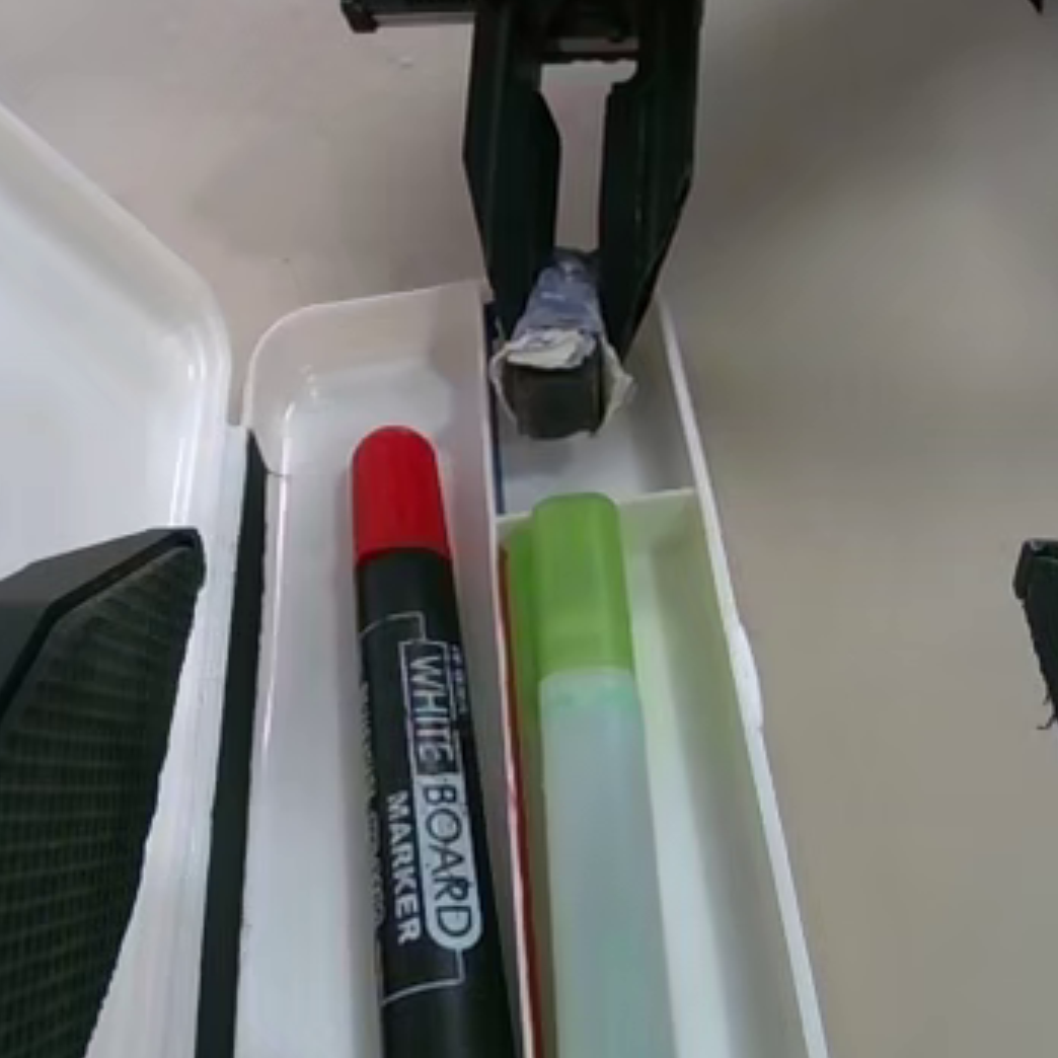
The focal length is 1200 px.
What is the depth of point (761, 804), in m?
0.173
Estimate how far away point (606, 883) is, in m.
0.160
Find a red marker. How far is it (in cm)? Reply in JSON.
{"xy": [445, 986], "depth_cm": 15.7}
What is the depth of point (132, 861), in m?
0.086
